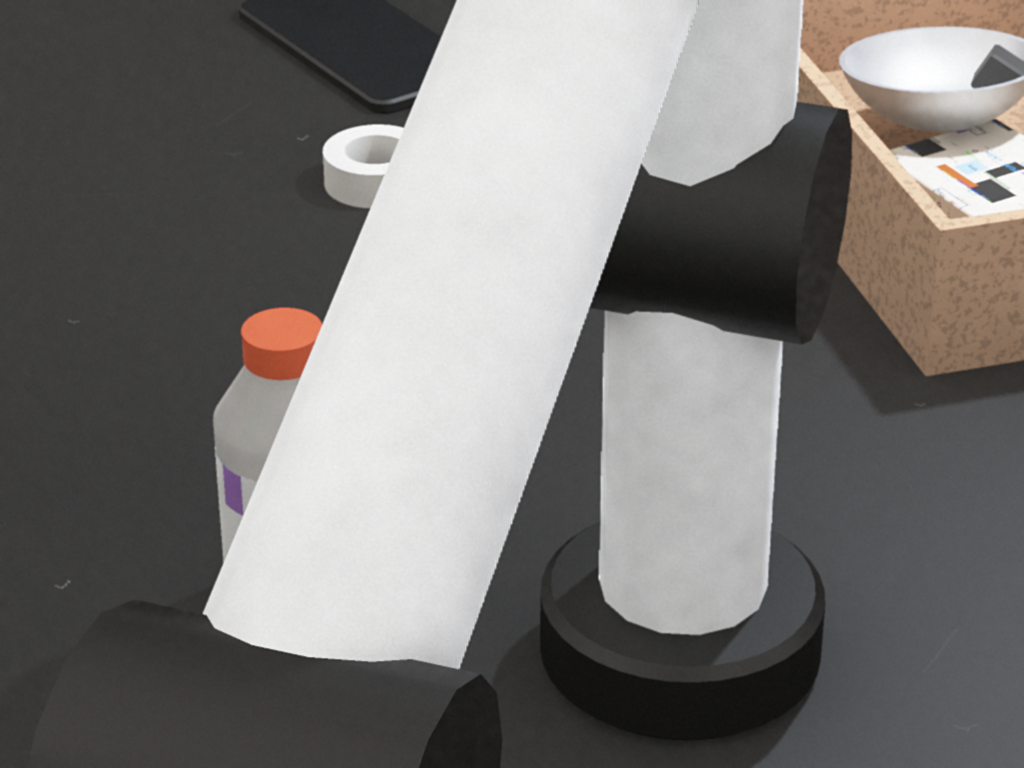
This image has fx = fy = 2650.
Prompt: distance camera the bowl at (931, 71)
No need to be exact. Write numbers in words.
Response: Four feet

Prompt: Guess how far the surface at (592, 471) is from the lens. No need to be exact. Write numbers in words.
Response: Four feet

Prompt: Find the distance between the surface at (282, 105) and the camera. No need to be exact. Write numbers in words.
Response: Five feet

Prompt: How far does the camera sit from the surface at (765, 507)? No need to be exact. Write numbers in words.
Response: Three feet

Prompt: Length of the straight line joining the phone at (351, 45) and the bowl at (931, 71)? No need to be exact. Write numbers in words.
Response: One foot

